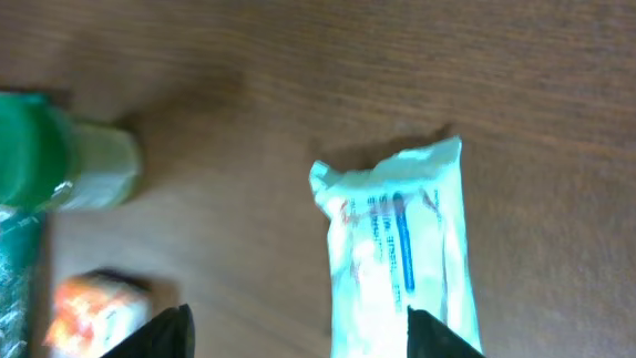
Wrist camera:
Along the line the hand is pointing, how far ahead of the fingertips does the white packet at (390, 205) lie in cm?

8.9 cm.

pointing line of jaws within 2 cm of the white packet at (390, 205)
Return a boolean.

False

